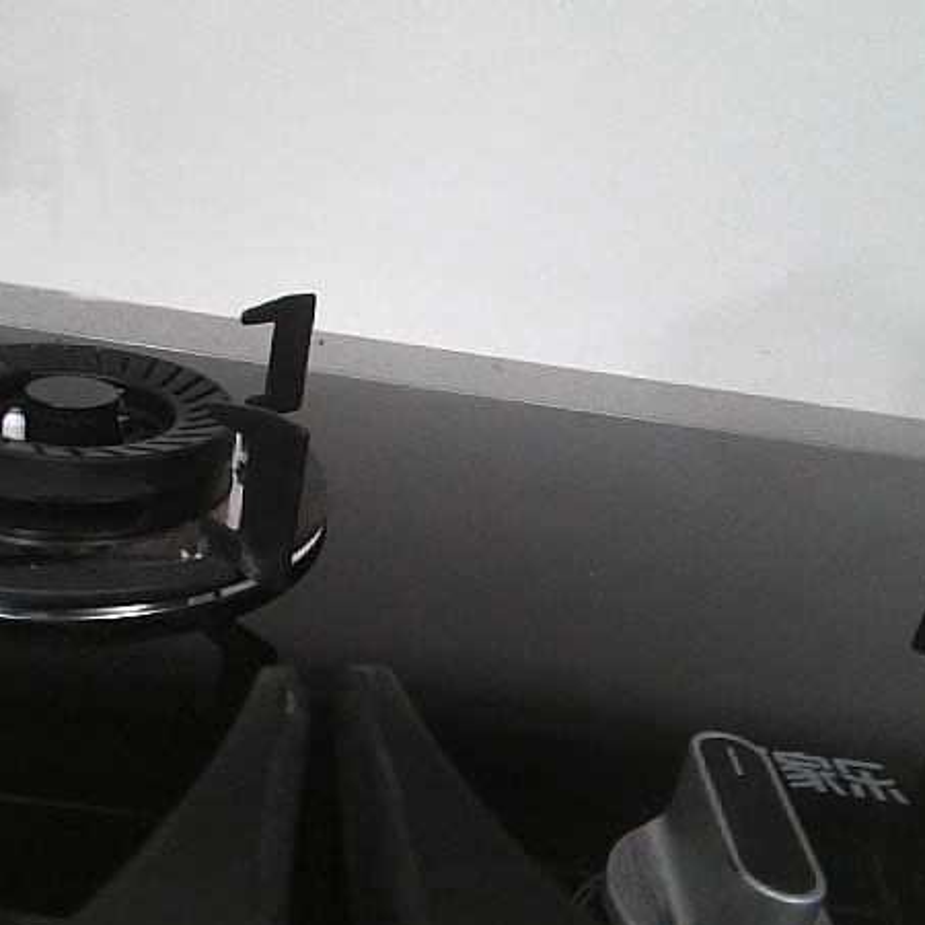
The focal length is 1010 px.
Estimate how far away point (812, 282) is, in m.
0.58
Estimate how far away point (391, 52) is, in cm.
54.0
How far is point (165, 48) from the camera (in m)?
0.55
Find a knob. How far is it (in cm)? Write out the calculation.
Pixel: (728, 843)
Opposite edges: (609, 859), (817, 859)
Apparent size = 817 - 609 = 208 px
Actual size: about 3.9 cm
Distance = focal length * actual size / apparent size = 1010 * 3.9 / 208 = 18.9 cm
